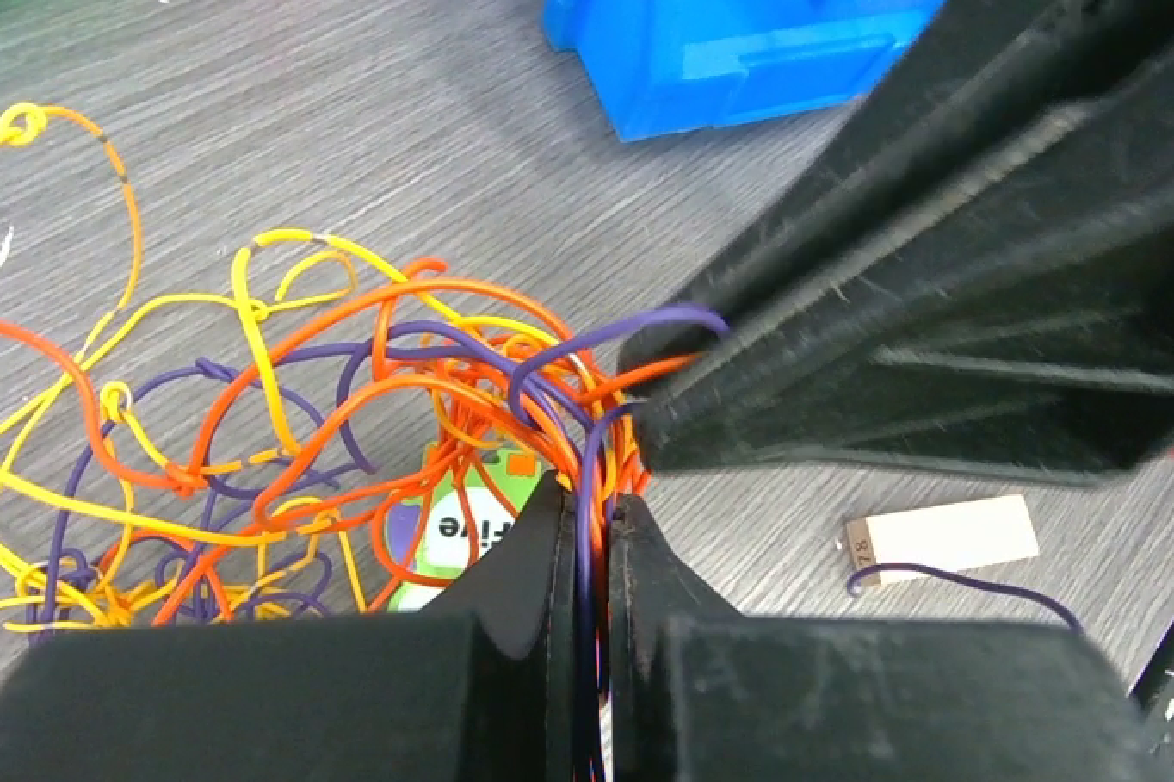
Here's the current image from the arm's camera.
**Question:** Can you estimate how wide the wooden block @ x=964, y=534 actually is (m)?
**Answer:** 0.023

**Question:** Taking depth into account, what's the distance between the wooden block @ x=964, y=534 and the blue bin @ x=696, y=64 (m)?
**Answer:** 0.197

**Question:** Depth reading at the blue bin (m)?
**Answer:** 0.254

